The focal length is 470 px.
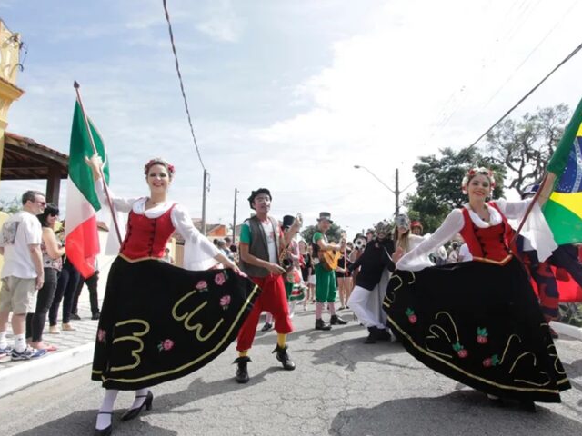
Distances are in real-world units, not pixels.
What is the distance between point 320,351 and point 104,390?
270cm

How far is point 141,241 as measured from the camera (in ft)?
11.9

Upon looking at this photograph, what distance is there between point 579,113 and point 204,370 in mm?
4561

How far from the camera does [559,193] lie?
4.34 metres

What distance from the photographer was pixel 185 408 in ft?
12.4

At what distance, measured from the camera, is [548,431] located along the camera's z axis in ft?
9.80

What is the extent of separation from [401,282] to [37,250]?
4043 millimetres

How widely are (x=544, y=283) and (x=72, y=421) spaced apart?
5389mm

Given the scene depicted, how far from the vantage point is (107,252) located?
4164 mm

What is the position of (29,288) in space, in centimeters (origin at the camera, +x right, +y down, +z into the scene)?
(-292, 79, 541)

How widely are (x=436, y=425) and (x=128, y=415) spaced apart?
222 cm

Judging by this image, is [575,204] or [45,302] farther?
[45,302]

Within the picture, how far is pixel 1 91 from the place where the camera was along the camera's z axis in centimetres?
994

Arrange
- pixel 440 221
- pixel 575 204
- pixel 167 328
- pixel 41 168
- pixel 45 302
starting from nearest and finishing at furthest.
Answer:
pixel 167 328 → pixel 575 204 → pixel 45 302 → pixel 41 168 → pixel 440 221

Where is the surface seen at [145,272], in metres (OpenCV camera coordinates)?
(-1.08, 0.41, 3.57)

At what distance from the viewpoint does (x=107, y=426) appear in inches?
127

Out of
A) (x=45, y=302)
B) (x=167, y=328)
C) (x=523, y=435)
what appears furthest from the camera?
(x=45, y=302)

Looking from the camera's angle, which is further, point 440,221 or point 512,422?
point 440,221

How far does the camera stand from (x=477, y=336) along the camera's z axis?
3557 mm

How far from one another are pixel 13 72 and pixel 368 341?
9.66 meters

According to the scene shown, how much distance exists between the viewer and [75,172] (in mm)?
4544

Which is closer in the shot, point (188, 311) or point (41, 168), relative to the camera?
point (188, 311)

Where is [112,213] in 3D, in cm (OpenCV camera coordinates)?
(-147, -4, 395)
